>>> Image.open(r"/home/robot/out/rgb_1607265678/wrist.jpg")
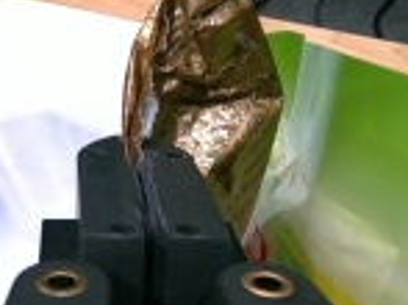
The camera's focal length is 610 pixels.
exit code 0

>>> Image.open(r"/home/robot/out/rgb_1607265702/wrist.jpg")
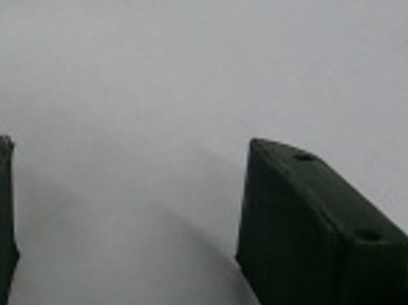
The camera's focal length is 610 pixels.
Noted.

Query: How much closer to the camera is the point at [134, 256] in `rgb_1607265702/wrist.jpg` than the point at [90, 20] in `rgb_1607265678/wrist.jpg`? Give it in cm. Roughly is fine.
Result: 41
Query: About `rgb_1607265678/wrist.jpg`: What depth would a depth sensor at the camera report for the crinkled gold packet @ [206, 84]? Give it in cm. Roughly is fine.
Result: 12
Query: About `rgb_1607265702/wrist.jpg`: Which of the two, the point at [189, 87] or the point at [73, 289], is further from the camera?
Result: point at [189, 87]
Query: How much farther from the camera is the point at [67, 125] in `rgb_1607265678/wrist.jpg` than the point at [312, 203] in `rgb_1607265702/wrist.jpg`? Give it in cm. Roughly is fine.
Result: 23
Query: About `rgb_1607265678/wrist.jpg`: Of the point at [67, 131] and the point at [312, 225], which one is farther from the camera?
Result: point at [67, 131]
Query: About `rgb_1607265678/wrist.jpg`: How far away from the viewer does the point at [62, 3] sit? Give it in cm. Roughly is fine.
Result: 56
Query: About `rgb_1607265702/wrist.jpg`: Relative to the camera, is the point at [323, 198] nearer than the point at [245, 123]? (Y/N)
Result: Y
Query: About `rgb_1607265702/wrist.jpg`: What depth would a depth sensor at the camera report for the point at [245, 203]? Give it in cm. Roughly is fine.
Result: 10
